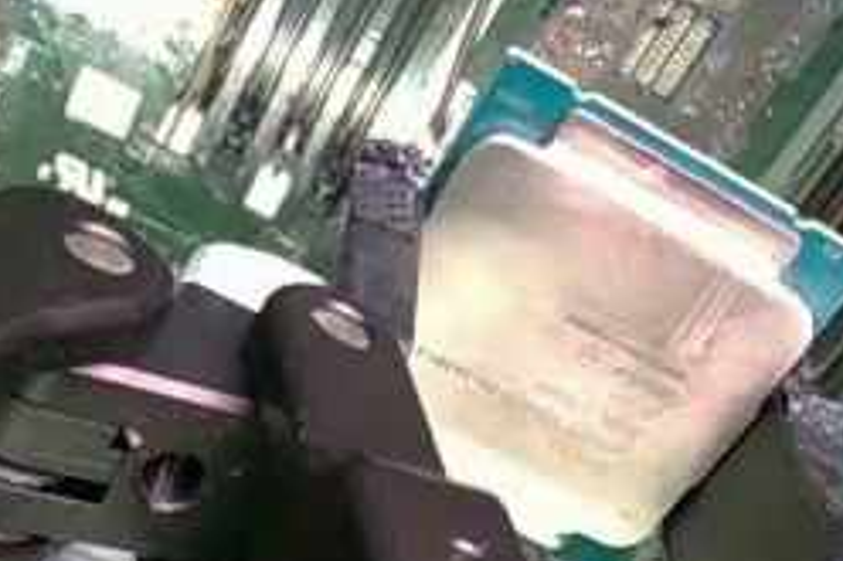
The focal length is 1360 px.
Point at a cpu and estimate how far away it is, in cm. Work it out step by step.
Pixel: (610, 331)
Edges: (418, 225), (747, 424)
Size in the image = √((747 - 418)² + (424 - 225)²) = 385 px
Actual size ≈ 4.3 cm
Depth = focal length · actual size / size in the image = 1360 · 4.3 / 385 = 15.2 cm
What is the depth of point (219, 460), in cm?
10.4
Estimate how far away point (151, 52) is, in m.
0.275
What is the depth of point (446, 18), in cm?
26.7
